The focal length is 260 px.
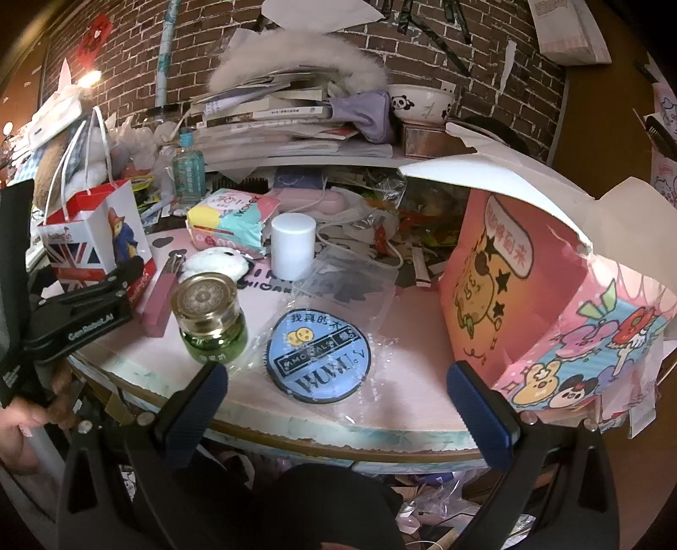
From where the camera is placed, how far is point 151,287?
0.20 m

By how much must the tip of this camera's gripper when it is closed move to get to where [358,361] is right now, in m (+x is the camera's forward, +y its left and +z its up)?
(0.031, -0.012, -0.011)

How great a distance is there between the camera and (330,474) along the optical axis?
0.21 m

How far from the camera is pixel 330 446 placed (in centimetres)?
13.2

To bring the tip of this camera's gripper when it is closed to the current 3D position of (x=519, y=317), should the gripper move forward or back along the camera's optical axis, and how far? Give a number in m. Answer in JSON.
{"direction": "back", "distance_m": 0.020}

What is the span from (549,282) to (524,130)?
2.409 feet

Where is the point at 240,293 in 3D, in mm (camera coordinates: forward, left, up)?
(217, 85, -6)

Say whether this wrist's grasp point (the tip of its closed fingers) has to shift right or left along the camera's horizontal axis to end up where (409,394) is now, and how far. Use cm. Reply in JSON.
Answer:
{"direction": "right", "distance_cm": 4.7}

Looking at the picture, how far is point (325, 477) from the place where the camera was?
209mm

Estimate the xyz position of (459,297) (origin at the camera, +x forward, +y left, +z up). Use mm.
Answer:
(185, -93, -8)

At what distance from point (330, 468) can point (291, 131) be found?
432 mm

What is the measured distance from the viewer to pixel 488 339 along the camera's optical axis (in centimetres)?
13.6

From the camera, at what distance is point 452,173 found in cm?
8.1

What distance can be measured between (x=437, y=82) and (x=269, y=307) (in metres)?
0.67

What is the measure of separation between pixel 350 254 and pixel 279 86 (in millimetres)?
328

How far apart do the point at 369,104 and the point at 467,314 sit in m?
0.35

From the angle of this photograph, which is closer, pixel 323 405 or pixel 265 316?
pixel 323 405

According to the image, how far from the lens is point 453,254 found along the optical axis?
225 millimetres

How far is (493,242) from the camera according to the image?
0.14 m

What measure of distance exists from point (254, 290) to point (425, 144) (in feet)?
0.97

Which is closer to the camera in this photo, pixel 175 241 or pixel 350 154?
pixel 175 241

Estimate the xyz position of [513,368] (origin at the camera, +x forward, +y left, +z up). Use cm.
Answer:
(10.7, -9.0, -4.2)

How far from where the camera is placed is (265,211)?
0.23 m

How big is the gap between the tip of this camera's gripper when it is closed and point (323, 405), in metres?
0.04

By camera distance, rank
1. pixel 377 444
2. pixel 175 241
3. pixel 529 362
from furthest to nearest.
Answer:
pixel 175 241 > pixel 377 444 > pixel 529 362

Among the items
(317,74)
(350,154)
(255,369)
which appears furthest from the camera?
(317,74)
